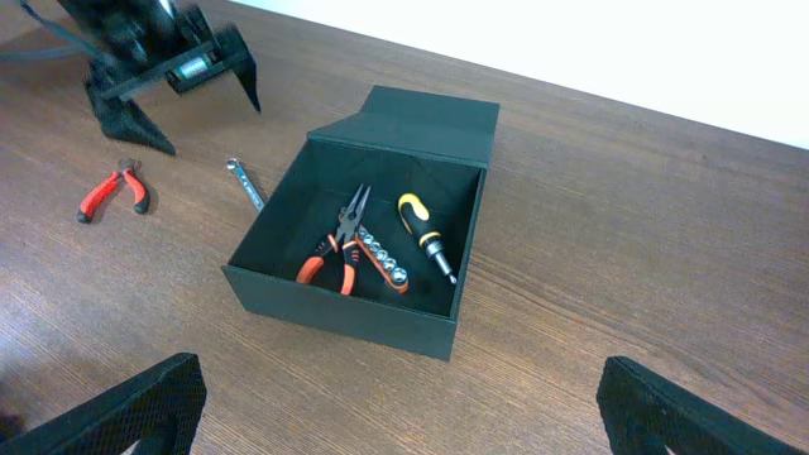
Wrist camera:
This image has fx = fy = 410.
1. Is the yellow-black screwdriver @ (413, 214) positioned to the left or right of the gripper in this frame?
The answer is right.
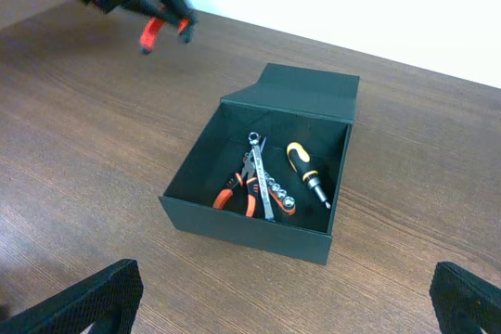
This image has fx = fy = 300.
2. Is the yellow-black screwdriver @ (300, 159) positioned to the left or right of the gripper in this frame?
The answer is right.
